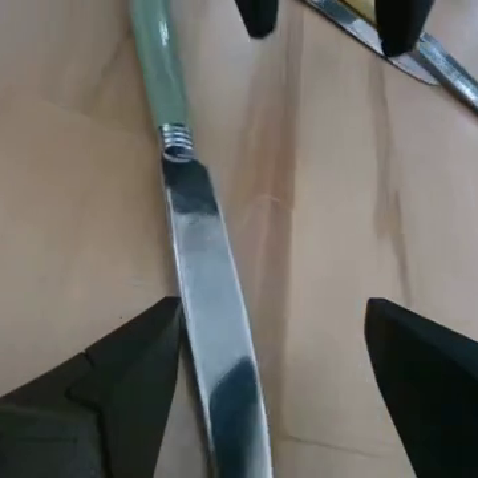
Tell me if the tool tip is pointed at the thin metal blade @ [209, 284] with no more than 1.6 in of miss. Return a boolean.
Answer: True
